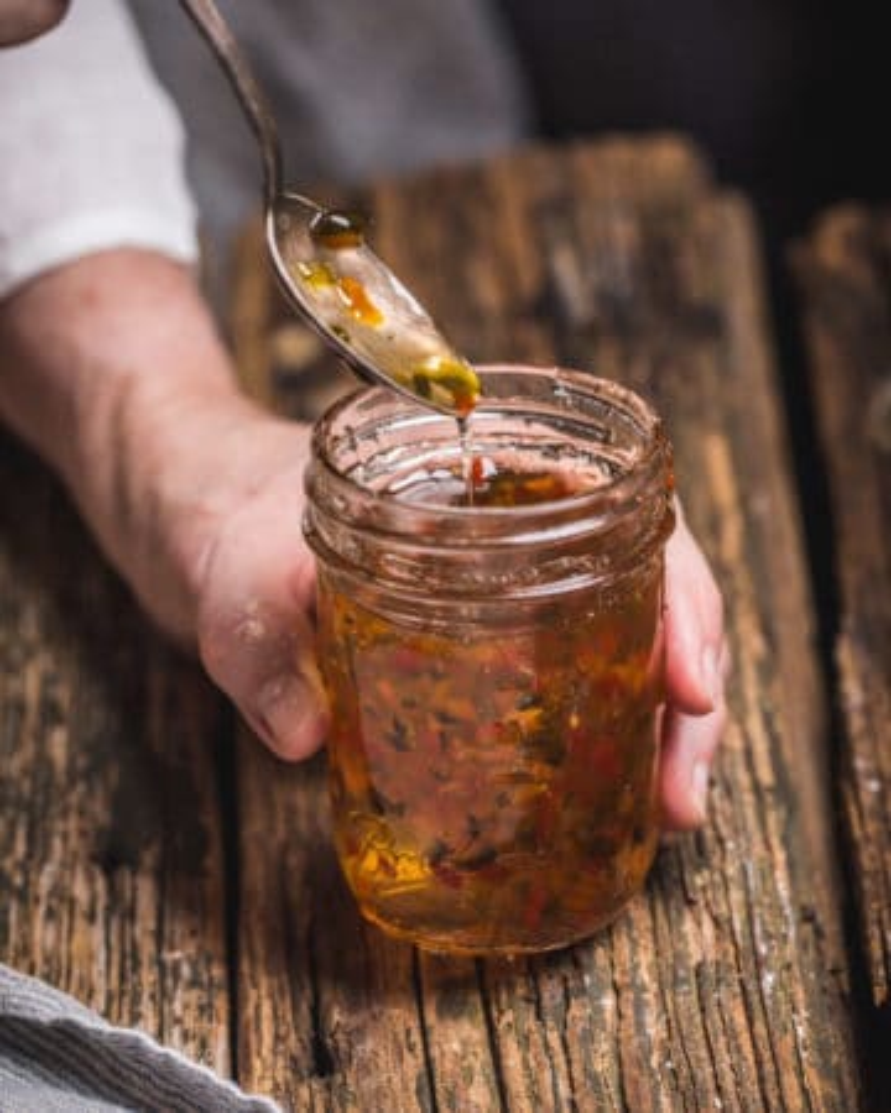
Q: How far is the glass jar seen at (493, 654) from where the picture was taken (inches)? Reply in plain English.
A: 20.9 inches or so.
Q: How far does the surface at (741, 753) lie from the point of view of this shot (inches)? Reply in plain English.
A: The camera is 24.6 inches from the surface at (741, 753).
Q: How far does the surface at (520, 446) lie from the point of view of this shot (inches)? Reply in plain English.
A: I'd say 22.4 inches.
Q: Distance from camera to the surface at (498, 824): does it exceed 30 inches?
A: No.
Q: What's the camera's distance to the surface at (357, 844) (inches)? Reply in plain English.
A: Its depth is about 22.2 inches.
